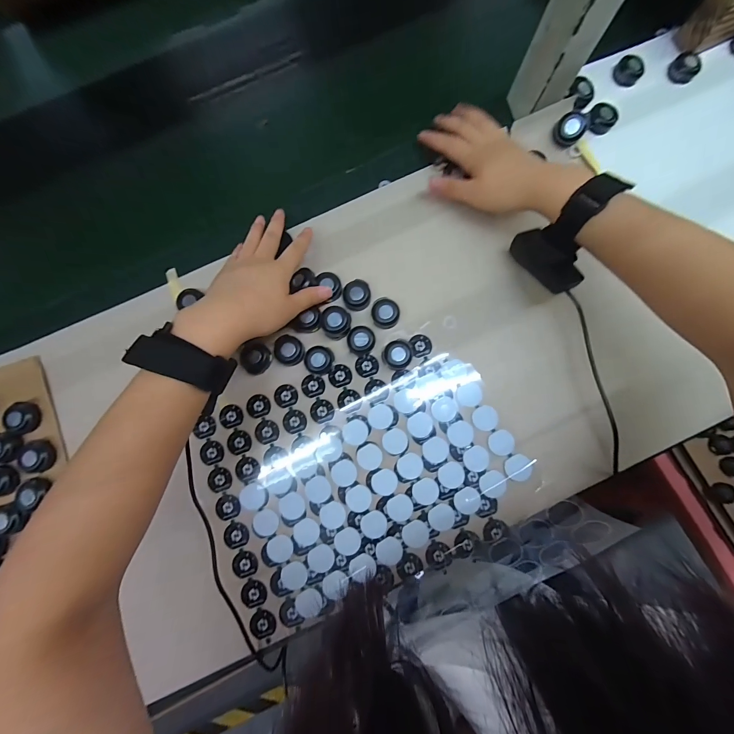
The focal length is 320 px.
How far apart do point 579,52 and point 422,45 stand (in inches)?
14.66

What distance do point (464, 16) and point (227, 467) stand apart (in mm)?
755

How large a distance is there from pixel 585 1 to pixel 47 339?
57.1cm

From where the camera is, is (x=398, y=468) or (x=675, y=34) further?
(x=675, y=34)

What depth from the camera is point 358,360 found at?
32.5 centimetres

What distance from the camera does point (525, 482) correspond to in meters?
0.30

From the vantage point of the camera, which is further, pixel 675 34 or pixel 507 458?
pixel 675 34

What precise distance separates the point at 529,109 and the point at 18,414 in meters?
0.60

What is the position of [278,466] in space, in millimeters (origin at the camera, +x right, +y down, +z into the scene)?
(-87, 99, 313)

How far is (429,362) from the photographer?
323 millimetres

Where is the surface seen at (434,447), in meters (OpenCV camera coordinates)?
(0.067, 0.080, 0.311)

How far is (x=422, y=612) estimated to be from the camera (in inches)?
11.23

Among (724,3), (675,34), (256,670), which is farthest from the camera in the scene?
(675,34)

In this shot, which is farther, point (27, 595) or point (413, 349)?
point (413, 349)

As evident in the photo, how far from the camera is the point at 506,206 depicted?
30.4cm

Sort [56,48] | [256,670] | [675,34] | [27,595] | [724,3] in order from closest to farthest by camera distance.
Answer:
[27,595] → [256,670] → [724,3] → [675,34] → [56,48]

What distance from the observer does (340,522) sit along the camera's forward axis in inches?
11.95

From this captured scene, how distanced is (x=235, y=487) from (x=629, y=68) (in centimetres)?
61.0

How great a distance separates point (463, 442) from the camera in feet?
1.02

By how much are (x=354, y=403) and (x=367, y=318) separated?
0.290ft

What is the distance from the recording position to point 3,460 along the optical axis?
1.032 feet

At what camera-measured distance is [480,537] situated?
0.978ft

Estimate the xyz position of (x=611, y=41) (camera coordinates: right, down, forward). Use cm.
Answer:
(31.7, -42.2, 41.1)
